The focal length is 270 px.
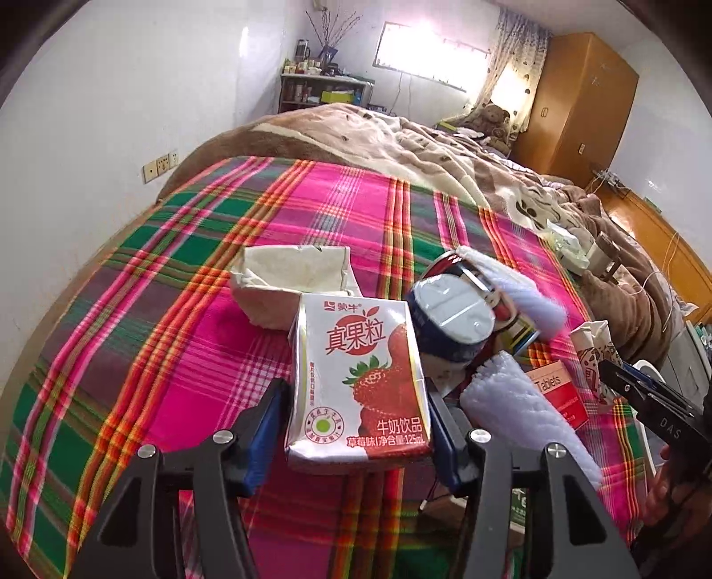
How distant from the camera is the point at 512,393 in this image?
0.377ft

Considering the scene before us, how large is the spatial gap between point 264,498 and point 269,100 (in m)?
2.33

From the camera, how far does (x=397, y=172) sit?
555 mm

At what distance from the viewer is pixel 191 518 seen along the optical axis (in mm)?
84

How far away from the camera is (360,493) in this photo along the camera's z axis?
4.49 inches

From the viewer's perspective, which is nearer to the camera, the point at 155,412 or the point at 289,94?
the point at 155,412

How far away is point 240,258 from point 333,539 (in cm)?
15.8

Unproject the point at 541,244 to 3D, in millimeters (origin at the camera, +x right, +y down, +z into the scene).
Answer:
(315, -114, 370)

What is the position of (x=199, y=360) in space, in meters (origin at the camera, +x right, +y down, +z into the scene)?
(-0.090, 0.028, 0.141)

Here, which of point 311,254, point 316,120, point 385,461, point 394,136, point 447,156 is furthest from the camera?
point 394,136

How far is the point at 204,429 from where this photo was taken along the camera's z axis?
11.7 centimetres

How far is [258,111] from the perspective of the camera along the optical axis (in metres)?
1.50

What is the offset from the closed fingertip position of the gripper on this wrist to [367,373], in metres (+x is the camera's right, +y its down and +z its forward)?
(0.006, -0.013, -0.031)

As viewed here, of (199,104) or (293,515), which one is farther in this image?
(199,104)

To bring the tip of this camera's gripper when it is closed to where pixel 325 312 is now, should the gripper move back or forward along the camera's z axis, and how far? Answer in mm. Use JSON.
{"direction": "back", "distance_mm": 19}

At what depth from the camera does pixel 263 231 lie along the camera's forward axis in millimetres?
230

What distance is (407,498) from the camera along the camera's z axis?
115mm

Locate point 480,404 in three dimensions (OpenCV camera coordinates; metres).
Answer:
(0.064, 0.046, 0.122)

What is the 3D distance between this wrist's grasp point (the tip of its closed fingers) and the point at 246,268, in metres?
0.09

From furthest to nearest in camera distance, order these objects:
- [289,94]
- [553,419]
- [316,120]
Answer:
1. [289,94]
2. [316,120]
3. [553,419]

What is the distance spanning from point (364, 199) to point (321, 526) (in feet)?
1.03

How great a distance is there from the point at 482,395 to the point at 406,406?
2.13 inches

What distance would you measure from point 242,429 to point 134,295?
6.20 inches

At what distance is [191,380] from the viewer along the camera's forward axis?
0.13m

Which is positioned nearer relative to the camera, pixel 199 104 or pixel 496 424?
pixel 496 424

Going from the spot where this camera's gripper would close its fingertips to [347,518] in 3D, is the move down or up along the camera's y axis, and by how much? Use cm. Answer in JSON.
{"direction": "down", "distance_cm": 6.3}

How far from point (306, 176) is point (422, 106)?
2.41 metres
